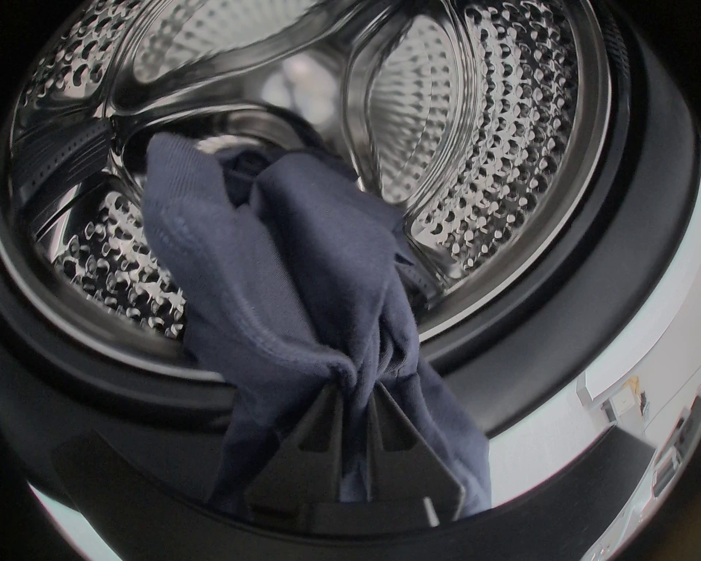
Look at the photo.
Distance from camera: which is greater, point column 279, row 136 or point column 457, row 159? It's point column 457, row 159.
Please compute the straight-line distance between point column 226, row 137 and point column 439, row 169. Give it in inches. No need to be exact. The distance is about 12 inches.
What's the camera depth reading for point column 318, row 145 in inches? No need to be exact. Approximately 7 inches.
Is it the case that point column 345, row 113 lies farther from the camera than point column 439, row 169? No.
